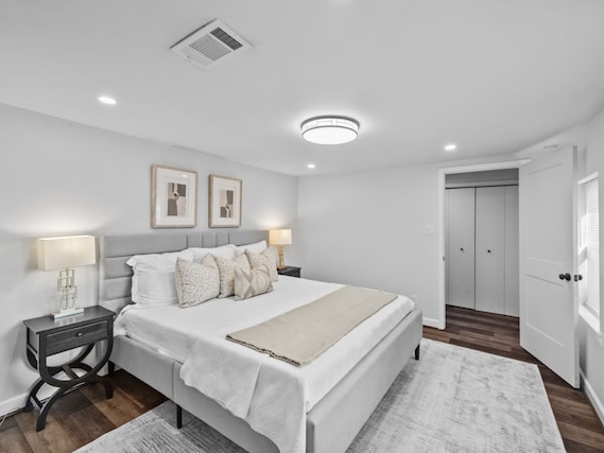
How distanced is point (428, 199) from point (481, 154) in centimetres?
82

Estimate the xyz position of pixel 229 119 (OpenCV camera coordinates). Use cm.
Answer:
(-60, -89, 240)

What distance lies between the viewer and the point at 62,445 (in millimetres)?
1907

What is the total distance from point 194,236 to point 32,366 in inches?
67.3

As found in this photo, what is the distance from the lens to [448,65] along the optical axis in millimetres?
1555

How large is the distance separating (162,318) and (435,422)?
2.20 m

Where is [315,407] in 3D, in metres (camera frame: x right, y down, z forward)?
(0.07, 0.97, 1.53)

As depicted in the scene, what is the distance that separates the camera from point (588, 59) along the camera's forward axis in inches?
58.5

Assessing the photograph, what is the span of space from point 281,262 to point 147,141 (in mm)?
2483

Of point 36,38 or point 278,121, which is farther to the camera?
point 278,121

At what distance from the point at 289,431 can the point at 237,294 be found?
61.5 inches

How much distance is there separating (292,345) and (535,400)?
7.02 feet

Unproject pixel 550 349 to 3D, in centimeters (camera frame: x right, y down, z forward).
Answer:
(246, 122, 279)

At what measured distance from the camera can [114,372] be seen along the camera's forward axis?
2729mm

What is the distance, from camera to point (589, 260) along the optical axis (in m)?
2.62

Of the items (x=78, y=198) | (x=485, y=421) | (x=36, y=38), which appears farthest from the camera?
(x=78, y=198)

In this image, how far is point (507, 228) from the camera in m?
4.46

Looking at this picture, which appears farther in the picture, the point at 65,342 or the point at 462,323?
the point at 462,323

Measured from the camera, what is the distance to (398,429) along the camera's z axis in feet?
6.58

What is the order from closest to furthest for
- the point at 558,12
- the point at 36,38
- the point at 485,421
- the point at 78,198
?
the point at 558,12 → the point at 36,38 → the point at 485,421 → the point at 78,198

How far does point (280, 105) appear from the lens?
2.10 metres

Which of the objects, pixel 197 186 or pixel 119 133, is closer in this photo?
pixel 119 133

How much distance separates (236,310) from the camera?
99.5 inches
